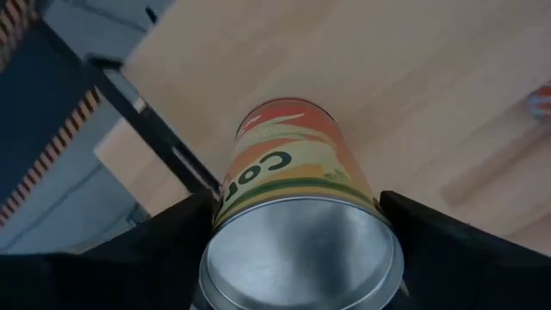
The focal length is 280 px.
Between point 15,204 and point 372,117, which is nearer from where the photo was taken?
point 372,117

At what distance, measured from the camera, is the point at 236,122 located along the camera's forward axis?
0.190 metres

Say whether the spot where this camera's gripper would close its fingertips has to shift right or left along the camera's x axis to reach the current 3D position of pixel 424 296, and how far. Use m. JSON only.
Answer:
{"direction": "right", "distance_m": 0.033}

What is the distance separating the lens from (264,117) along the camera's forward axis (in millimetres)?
144

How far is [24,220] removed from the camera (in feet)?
4.868

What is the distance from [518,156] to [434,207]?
10.3 cm

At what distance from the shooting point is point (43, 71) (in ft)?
4.080

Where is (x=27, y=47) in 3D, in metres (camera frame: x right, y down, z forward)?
(-1.105, -0.488, 1.224)

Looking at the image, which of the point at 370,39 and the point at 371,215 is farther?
the point at 370,39

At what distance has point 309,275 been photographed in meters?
0.096

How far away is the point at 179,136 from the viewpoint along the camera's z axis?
0.201 metres

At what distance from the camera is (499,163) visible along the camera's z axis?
0.308 metres

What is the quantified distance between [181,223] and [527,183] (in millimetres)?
384

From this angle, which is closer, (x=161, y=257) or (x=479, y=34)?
(x=161, y=257)

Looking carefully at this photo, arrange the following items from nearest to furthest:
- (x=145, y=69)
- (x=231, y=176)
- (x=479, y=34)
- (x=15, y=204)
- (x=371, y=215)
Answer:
(x=371, y=215), (x=231, y=176), (x=479, y=34), (x=145, y=69), (x=15, y=204)

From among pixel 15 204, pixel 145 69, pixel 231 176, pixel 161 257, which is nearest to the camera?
pixel 161 257

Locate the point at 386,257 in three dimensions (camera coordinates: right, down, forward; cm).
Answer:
(3.7, 3.3, 9.3)

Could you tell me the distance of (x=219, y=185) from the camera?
203mm

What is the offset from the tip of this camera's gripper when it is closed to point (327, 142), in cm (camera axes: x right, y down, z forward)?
(1.1, -2.5, 0.6)

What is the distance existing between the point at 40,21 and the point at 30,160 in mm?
663

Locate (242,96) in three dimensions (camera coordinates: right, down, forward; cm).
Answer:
(-2.3, -4.1, 18.5)

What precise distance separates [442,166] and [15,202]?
1963 mm

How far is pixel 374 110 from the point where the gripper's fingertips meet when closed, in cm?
9.5

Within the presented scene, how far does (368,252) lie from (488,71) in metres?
0.140

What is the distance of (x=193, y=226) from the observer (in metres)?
0.081

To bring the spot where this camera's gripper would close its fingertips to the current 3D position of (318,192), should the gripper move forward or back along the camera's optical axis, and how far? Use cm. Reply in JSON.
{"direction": "back", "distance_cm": 2.9}

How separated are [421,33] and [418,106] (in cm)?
4.2
